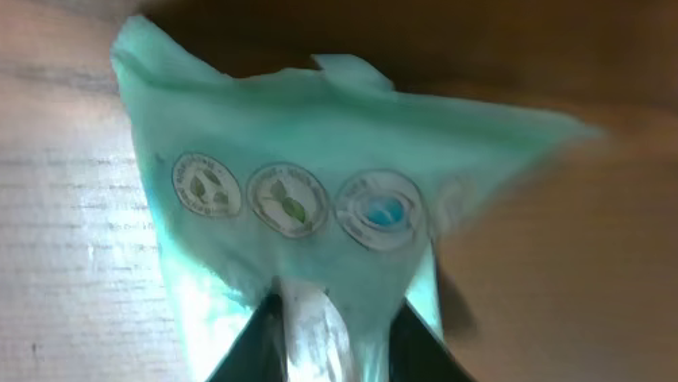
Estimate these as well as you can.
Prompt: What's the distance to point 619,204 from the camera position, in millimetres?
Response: Somewhere near 128 millimetres.

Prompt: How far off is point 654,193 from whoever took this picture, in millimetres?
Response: Close to 129 millimetres.

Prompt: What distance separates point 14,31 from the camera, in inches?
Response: I'd say 3.1 inches.

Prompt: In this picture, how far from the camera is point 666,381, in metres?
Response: The camera is 0.174 metres from point 666,381.

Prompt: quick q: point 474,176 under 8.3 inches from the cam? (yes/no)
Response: yes

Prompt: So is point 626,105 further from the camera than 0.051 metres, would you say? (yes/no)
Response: yes

